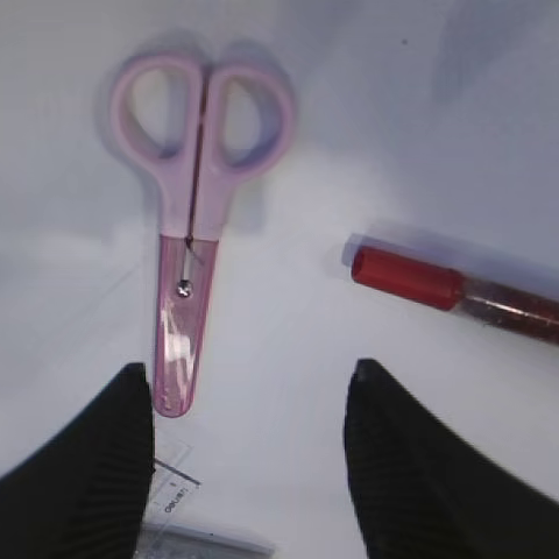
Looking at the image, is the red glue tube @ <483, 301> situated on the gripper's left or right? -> right
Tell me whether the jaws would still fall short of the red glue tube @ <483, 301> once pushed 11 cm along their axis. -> No.
